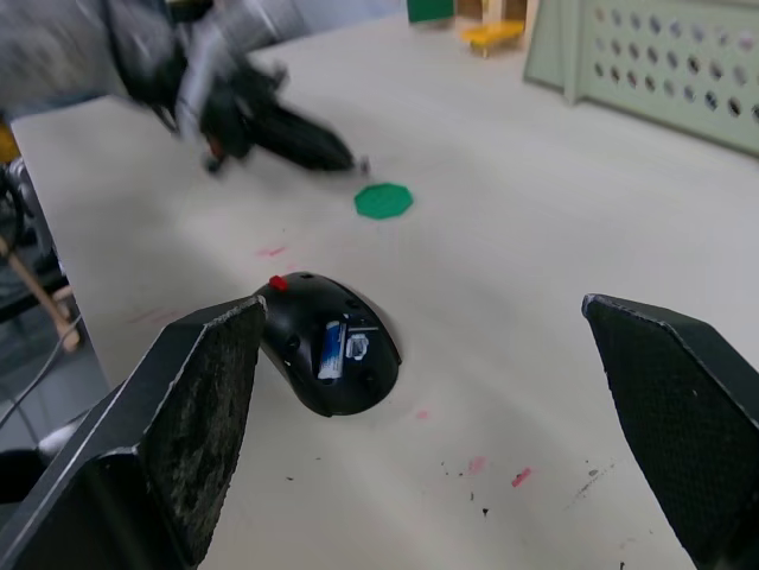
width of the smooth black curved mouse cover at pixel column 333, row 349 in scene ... 59 mm
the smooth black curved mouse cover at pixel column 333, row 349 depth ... 241 mm
